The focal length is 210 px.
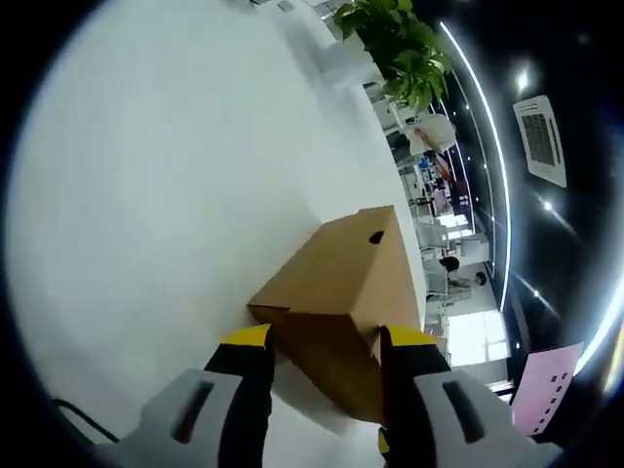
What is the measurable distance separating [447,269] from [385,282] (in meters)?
3.35

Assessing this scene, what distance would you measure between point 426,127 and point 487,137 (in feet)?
9.83

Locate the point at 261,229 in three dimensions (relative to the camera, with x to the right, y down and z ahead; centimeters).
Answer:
(-5.5, -0.7, 17.5)

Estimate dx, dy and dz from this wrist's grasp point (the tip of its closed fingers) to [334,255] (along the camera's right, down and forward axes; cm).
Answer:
(1.1, -3.6, 3.2)

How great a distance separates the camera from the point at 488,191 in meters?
4.28

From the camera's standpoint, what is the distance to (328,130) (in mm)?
337

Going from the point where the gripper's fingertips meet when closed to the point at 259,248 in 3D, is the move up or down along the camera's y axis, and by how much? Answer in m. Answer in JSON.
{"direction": "up", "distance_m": 0.041}

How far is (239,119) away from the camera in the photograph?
0.551 feet

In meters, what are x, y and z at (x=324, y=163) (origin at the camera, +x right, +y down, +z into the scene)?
(0.000, -0.112, 0.298)

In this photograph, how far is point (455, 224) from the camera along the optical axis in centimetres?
566.2

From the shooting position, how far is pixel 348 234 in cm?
18.5

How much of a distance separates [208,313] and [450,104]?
6936mm

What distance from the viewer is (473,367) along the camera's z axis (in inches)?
121.63

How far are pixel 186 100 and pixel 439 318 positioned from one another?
502.3 cm

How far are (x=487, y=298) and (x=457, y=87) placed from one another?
580.9cm

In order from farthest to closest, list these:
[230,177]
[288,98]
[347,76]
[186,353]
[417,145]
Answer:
[417,145] → [347,76] → [288,98] → [230,177] → [186,353]

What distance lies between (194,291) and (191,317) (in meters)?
0.02

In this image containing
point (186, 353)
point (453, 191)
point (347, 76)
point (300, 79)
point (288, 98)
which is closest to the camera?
point (186, 353)

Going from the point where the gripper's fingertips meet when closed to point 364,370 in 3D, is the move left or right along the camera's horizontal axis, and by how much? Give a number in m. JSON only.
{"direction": "right", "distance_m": 0.029}

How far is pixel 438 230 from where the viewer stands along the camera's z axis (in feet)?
7.37

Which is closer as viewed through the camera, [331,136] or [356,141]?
[331,136]

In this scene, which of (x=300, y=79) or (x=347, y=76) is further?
(x=347, y=76)

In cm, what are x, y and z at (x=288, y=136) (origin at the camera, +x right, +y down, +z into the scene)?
(-4.4, -12.5, 23.1)

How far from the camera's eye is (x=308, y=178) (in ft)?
0.83

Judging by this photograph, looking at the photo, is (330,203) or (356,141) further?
(356,141)

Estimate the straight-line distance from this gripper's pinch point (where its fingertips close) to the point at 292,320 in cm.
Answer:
1.7

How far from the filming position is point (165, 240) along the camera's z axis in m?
0.10
